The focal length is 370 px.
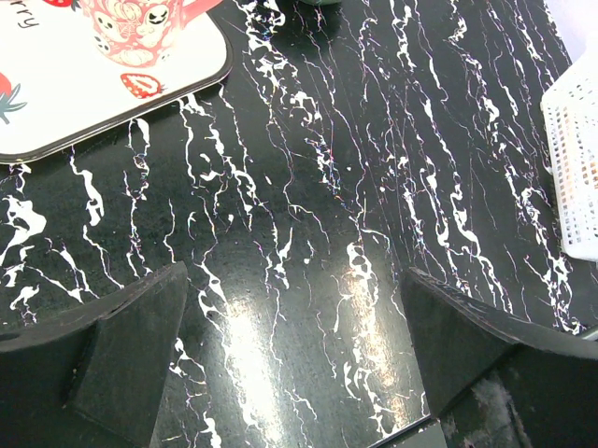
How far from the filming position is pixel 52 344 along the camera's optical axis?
0.221 ft

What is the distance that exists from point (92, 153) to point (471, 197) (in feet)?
1.488

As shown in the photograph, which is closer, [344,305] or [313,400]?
[313,400]

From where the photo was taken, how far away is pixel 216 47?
15.38 inches

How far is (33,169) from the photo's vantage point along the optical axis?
31.4 centimetres

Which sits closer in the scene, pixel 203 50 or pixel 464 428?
pixel 464 428

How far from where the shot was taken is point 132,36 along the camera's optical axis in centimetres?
31.7

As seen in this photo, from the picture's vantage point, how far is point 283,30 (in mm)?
447

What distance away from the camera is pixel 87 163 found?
13.01 inches

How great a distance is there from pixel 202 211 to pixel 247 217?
0.045 metres

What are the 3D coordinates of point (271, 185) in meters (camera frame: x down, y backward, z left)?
(-0.045, -0.391, 0.031)

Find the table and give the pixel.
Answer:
(294, 327)

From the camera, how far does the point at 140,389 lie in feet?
0.343

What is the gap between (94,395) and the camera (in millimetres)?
81

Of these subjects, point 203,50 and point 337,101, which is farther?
point 337,101

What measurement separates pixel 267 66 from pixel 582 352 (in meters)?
0.427

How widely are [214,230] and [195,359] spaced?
0.397ft

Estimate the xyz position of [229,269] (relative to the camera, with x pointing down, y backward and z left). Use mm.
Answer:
(41, -354, 69)
